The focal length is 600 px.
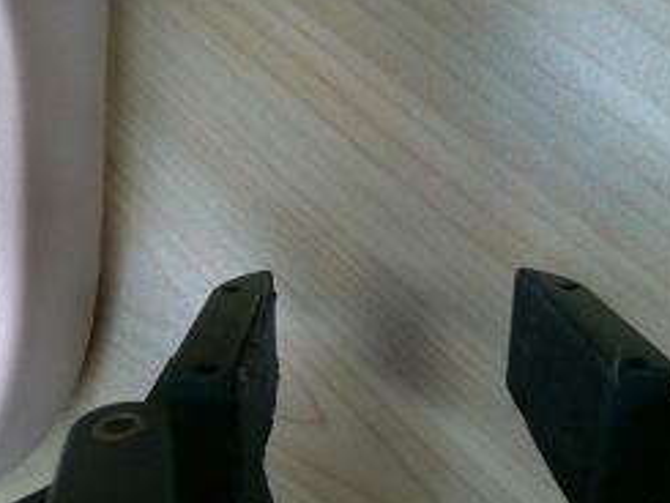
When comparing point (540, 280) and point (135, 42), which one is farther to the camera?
point (135, 42)

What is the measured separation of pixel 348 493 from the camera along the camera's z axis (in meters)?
0.143

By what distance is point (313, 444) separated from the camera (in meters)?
0.141

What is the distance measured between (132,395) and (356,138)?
0.079m

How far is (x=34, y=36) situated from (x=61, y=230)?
0.035 metres

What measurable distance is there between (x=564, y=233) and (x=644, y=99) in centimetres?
3.4

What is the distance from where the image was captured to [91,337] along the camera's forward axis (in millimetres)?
138

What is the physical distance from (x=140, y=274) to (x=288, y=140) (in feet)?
0.149

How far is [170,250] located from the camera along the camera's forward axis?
0.136m

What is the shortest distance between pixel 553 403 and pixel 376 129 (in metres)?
0.072

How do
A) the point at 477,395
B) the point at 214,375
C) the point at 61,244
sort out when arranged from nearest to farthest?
the point at 214,375 → the point at 61,244 → the point at 477,395

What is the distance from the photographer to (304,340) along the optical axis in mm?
138

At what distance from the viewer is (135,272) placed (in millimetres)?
136

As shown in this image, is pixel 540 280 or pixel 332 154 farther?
pixel 332 154

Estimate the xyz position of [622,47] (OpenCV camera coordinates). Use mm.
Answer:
(63, -45, 130)

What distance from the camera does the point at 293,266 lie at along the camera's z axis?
13.6 cm

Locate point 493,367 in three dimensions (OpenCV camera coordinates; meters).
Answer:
(0.037, 0.028, 0.139)

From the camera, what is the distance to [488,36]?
13.0cm

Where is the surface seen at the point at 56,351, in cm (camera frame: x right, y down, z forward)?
(-5.7, 2.0, 12.2)

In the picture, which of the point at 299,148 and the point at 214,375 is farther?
the point at 299,148

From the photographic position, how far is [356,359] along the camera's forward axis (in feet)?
0.455

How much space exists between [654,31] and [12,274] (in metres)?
0.141

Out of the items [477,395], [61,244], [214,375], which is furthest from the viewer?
[477,395]
